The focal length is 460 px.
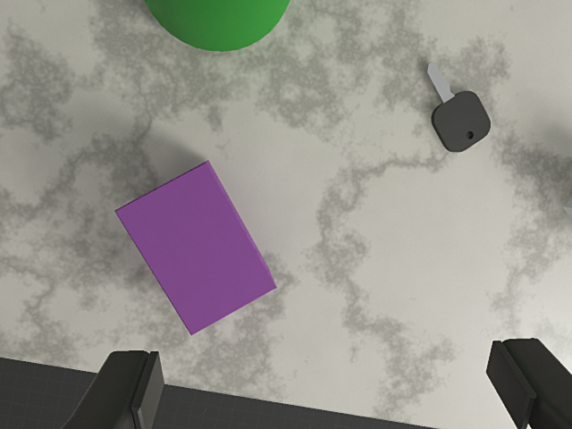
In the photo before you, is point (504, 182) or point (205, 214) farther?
point (504, 182)

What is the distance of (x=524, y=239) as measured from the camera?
244 mm

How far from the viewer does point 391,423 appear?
3.129 feet

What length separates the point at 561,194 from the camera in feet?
0.80

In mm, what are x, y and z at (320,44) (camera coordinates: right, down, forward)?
(16, -80, 215)

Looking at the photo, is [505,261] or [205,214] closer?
[205,214]

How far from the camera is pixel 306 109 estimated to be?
21.8cm

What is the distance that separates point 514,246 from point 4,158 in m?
0.25

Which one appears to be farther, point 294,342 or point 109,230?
point 294,342

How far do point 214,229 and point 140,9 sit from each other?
104 millimetres

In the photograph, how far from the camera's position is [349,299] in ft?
0.77

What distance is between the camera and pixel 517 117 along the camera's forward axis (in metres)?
0.23

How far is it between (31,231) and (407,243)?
180mm

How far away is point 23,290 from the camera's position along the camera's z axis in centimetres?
21.0

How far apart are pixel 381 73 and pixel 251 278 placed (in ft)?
0.38

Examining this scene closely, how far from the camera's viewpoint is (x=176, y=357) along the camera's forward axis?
0.738 feet

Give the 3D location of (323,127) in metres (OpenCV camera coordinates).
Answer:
(0.018, -0.042, 0.220)
